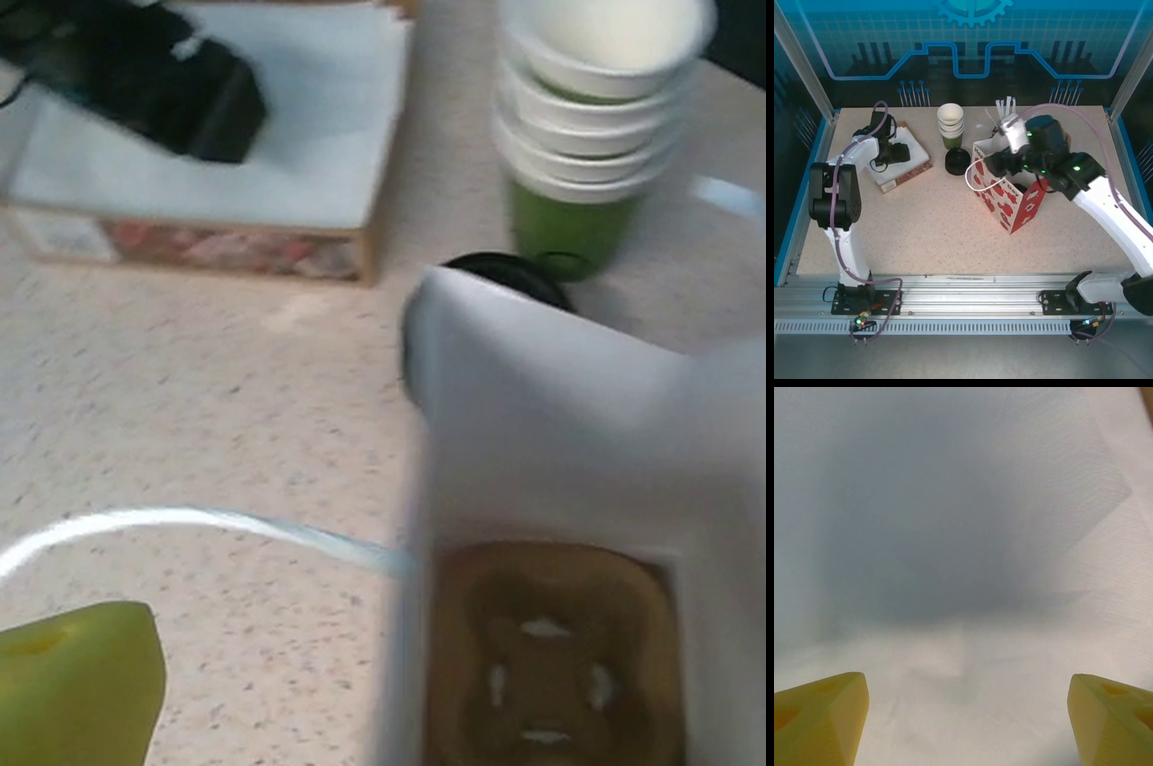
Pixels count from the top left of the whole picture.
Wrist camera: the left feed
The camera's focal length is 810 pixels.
Prompt: What's the sideways correction so the jaws line up with the brown moulded cardboard insert at x=539, y=676 in cm? Answer in a sentence.
Response: My estimate is 2.1 cm to the right.

Prompt: how far do the fingers have to go forward to get to the brown moulded cardboard insert at x=539, y=676
Measure in cm. Tell me briefly.
Response: Roughly 20.0 cm ahead of the tips.

Prompt: If I want the jaws centered on the brown moulded cardboard insert at x=539, y=676 vertically in the wrist view, how far up or down do I go in cm? Answer in a sentence.
Response: Shift 23.3 cm down to line up.

